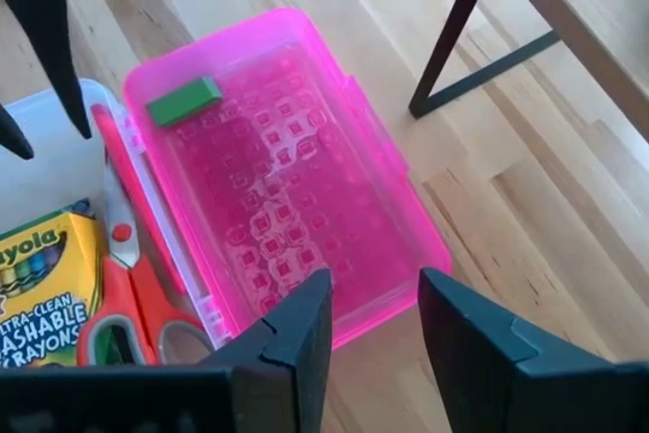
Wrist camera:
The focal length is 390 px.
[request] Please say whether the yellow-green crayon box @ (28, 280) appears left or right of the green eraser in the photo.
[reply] left
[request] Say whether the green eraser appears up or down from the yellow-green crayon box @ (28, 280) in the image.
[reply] up
